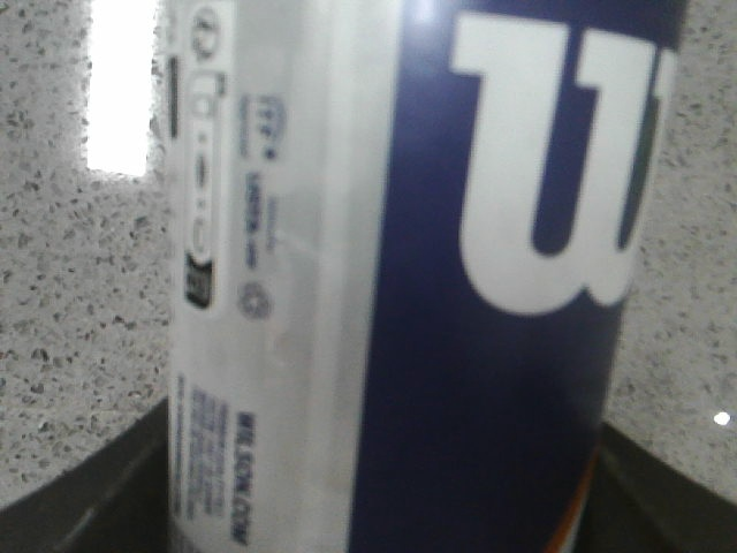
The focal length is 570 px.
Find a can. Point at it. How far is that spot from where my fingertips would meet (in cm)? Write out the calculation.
Where the fingertips would meet: at (379, 418), depth ~ 11.7 cm
Can: at (392, 289), depth ~ 6.8 cm
Ahead = object depth - fingertip depth = 6.8 - 11.7 = -4.9 cm
Right of the fingertips ~ 0.0 cm
Down from the fingertips ~ -2.9 cm
Straight-line distance = sqrt(ahead**2 + right**2 + down**2) = sqrt((-4.9)**2 + 0.0**2 + (-2.9)**2) = 5.7 cm
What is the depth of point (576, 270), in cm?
7.3
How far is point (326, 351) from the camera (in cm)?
7.1
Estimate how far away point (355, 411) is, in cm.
7.2
